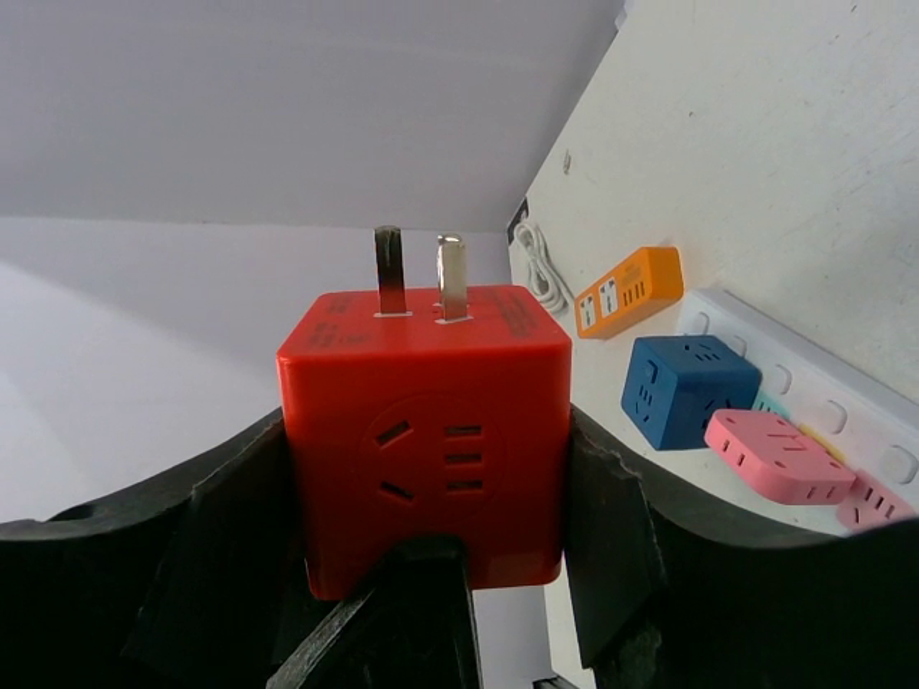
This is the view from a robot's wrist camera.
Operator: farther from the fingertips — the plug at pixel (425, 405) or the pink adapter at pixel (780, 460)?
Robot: The pink adapter.
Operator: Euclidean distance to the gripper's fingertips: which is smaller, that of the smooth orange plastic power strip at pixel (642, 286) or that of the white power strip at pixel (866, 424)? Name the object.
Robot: The white power strip.
